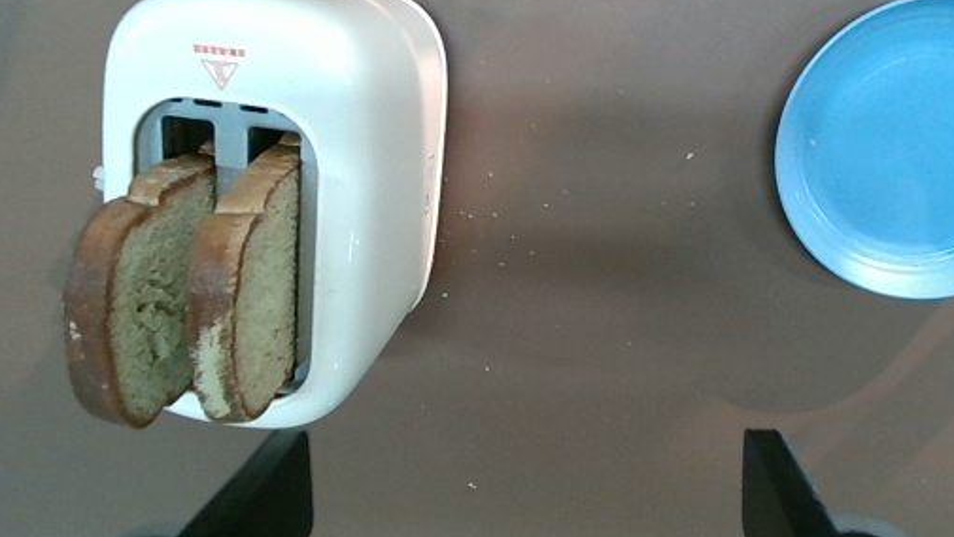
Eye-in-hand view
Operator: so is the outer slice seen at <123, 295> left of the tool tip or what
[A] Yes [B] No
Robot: A
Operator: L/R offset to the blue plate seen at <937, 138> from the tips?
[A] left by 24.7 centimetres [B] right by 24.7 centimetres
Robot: B
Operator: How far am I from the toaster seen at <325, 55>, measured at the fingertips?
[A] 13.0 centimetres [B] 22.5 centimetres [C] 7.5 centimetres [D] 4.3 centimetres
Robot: B
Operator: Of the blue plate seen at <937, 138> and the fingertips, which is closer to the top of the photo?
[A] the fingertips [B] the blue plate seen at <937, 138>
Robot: B
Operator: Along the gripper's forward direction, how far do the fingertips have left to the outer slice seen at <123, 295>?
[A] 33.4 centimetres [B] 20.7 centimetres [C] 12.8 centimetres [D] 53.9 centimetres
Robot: C
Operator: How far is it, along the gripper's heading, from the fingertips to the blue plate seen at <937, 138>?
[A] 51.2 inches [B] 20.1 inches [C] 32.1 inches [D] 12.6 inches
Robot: D
